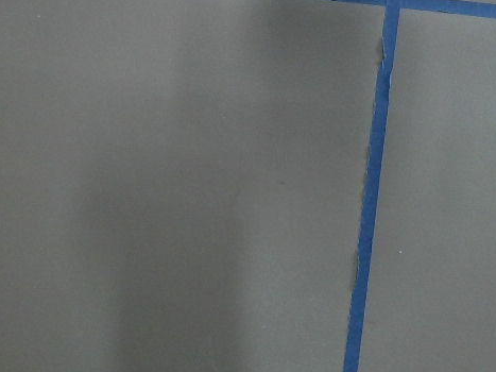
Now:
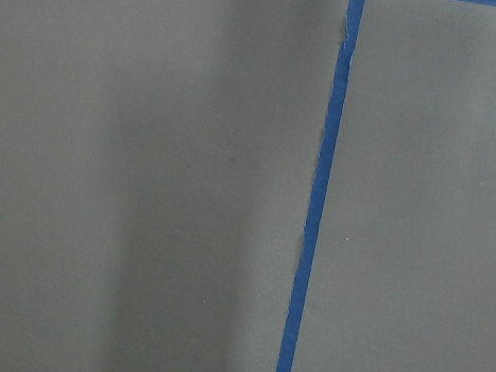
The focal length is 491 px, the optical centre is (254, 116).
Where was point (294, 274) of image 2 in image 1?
[351, 292]
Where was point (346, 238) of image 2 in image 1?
[399, 252]
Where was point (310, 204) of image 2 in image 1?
[362, 221]
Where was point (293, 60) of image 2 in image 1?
[335, 82]
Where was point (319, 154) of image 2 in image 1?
[366, 172]
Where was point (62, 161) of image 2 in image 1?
[110, 196]
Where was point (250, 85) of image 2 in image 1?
[294, 109]
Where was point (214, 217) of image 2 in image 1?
[267, 241]
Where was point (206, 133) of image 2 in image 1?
[254, 158]
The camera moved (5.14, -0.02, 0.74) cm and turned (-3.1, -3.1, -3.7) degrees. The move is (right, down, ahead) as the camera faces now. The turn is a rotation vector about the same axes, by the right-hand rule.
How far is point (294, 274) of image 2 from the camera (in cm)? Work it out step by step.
Match in image 1: (351, 292)
Lens distortion: small
Without the rotation = (351, 292) rotated by (3.1, 3.1, 3.7) degrees = (366, 271)
Shift in x = 366 − 294 = 72 px
Pixels from centre = 366 − 254 = 112 px
Depth = (focal length × move right − pixels from centre × move ahead) ÷ shift = (491 × 5.14 − 112 × 0.74) ÷ 72 = (2523.74 − 82.88) ÷ 72 = 2440.86 ÷ 72 = 33.9 cm
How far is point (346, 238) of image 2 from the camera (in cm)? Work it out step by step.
Match in image 1: (399, 252)
Lens distortion: small
Without the rotation = (399, 252) rotated by (3.1, 3.1, 3.7) degrees = (418, 236)
Shift in x = 418 − 346 = 72 px
Pixels from centre = 418 − 254 = 164 px
Depth = (focal length × move right − pixels from centre × move ahead) ÷ shift = (491 × 5.14 − 164 × 0.74) ÷ 72 = (2523.74 − 121.36) ÷ 72 = 2402.38 ÷ 72 = 33.4 cm
